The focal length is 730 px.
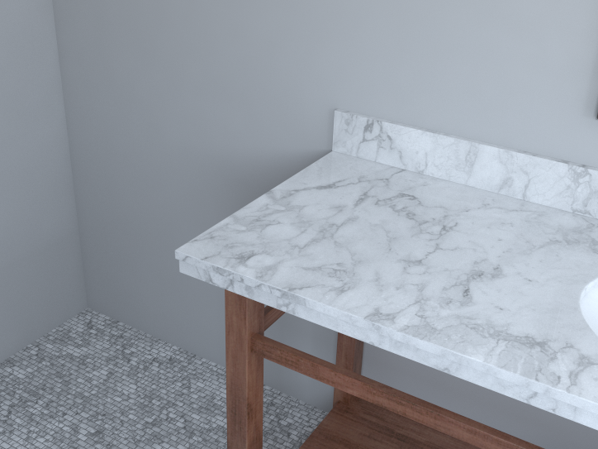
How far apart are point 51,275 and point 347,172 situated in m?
1.28

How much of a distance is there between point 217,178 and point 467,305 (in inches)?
42.0

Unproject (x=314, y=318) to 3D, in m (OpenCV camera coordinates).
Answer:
(0.03, 0.17, 1.29)

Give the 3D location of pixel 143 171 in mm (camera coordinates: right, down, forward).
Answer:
(-488, -166, 2308)

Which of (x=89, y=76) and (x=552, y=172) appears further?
(x=89, y=76)

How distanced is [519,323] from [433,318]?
14 centimetres

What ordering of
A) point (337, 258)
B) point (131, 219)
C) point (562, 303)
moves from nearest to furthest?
point (562, 303) < point (337, 258) < point (131, 219)

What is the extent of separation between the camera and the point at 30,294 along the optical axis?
2.49 m

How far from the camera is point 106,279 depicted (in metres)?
2.63

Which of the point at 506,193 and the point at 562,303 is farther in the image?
the point at 506,193

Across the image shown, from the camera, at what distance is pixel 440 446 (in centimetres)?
195

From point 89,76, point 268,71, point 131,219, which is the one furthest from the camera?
point 131,219

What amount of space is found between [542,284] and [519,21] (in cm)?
57

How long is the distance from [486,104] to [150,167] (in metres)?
1.10

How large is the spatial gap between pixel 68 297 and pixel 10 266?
1.02 feet

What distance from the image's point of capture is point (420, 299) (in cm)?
128

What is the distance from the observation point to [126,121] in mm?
2259

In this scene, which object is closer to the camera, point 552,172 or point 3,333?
point 552,172

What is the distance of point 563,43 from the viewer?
4.90ft

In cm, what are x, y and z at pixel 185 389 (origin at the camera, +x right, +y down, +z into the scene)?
(-36, 53, 236)

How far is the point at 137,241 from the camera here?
2455mm

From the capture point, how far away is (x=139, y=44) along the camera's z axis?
211 cm

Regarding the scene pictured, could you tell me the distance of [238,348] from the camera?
1.47 m
